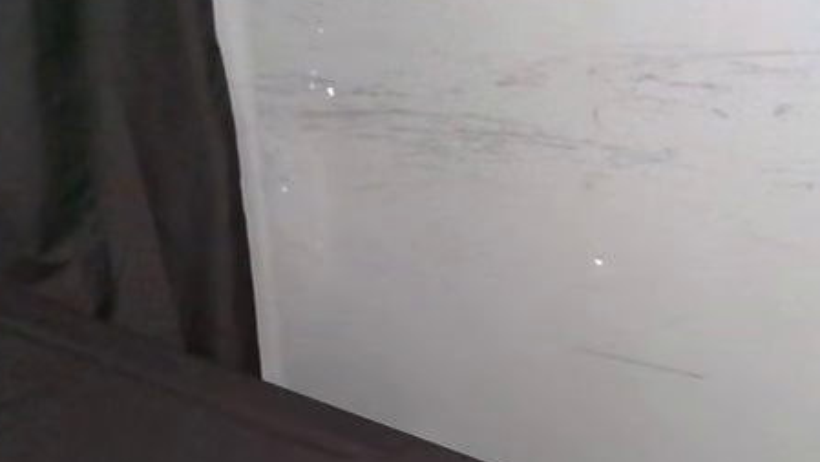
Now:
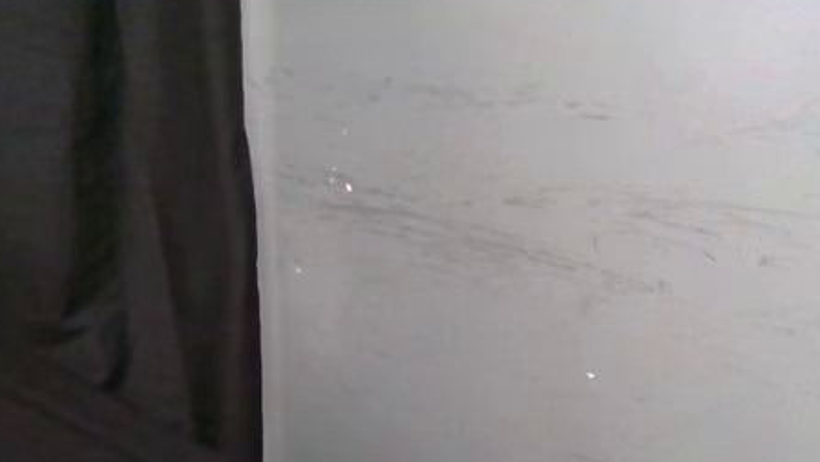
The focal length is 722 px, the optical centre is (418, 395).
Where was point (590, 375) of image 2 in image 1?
[598, 261]
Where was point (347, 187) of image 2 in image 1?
[329, 91]
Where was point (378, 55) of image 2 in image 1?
out of view
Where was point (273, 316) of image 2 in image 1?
[261, 242]
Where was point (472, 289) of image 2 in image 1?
[467, 184]
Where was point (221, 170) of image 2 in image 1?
[195, 84]
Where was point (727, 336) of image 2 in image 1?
[743, 200]
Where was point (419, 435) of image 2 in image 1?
[421, 350]
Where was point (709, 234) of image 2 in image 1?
[718, 89]
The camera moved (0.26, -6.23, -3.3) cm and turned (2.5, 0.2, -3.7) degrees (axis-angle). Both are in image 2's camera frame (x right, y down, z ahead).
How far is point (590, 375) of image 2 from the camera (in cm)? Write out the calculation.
In image 1: (598, 261)
Lens distortion: small
Corrected for the turn = (598, 261) rotated by (-2.5, -0.2, 3.7) degrees = (601, 305)
Parallax in y = 305 - 375 = -70 px
Pixels from centre = 305 - 395 = -90 px
Depth = (focal length · move down - pixels from centre · move ahead) / parallax = (722 · (-6.23) - (-90) · (-3.3)) / (-70) = (-4498.06 - 297) / (-70) = -4795.06 / (-70) = 68.5 cm
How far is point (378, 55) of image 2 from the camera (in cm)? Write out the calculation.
In image 1: out of view, so can't triangulate
Depth by eye ≈ 73.5 cm
